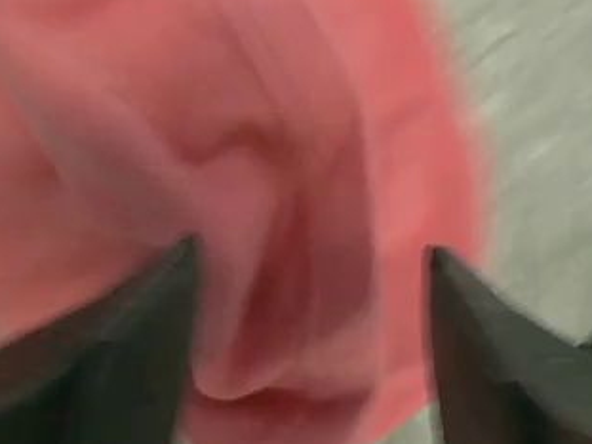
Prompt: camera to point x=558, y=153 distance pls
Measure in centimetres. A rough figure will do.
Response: 46 centimetres.

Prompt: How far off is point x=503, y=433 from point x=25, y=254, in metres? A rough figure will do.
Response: 0.26 metres.

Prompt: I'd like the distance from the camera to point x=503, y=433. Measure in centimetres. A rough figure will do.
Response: 7 centimetres.

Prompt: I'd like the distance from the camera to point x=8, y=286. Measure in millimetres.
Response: 302 millimetres.

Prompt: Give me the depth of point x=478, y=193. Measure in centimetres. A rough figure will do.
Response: 38 centimetres.

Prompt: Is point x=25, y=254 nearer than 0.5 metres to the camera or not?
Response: Yes.

